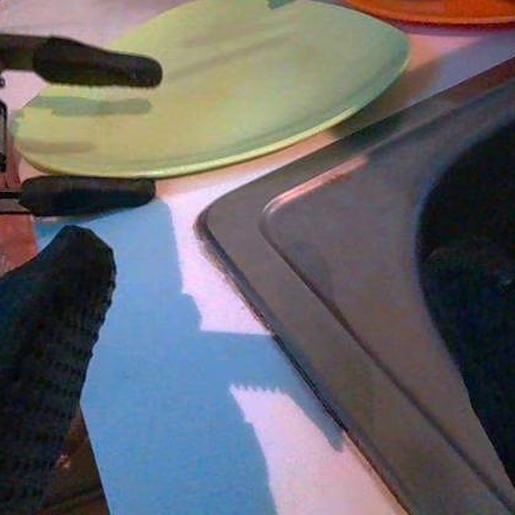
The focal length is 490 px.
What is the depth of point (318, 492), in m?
0.126
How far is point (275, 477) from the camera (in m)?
0.131
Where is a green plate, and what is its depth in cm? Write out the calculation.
Location: (265, 71)
Edges: (15, 131), (404, 34)
Size in pixels = sqrt((404 - 15)^2 + (131 - 34)^2) = 401 px
True size: about 23.2 cm
Depth = focal length * true size / size in pixels = 490 * 23.2 / 401 = 28.3 cm
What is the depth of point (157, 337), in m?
0.175
